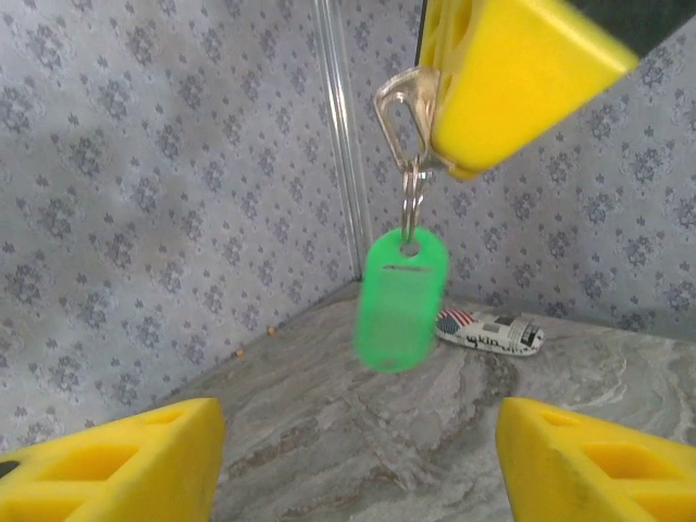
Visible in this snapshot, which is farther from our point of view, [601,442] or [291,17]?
[291,17]

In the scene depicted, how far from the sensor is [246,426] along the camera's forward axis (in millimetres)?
555

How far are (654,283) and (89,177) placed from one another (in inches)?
32.47

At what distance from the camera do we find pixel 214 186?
0.698 metres

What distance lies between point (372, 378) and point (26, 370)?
441mm

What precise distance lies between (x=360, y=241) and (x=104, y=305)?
1.775 feet

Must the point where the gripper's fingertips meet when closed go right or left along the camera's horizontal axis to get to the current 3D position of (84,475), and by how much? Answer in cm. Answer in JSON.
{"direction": "left", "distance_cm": 4.6}

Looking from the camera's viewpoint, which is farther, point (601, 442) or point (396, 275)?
point (396, 275)

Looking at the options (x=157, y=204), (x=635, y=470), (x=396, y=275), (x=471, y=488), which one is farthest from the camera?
(x=157, y=204)

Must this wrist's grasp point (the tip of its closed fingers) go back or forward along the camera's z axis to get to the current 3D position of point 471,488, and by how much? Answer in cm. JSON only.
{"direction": "forward", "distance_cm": 32.5}

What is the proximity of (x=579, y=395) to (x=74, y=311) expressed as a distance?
650 mm

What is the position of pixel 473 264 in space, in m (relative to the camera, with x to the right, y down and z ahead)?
(0.235, 0.006, 0.835)

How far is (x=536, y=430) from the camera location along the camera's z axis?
0.074m

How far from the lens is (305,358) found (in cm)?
68.7

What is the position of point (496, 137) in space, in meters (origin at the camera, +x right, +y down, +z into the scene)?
(0.032, -0.028, 0.095)

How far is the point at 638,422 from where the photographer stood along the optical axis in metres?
0.461

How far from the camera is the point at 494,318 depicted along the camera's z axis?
638mm

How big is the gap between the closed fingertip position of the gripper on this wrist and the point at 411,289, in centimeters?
3.5

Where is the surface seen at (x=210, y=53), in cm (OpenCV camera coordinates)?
(-22.5, -32.7, 66.6)

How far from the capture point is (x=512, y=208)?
0.745 meters

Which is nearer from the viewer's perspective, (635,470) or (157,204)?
(635,470)

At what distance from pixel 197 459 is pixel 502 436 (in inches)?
2.45

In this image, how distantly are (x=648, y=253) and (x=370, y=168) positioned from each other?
0.523 metres

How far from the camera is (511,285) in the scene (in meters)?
0.799

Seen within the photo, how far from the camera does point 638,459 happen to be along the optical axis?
6.9 cm

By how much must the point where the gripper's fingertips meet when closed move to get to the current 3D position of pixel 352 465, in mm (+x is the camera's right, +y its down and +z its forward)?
(-2, 190, 375)

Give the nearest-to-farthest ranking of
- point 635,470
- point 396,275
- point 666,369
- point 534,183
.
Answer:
point 635,470
point 396,275
point 666,369
point 534,183
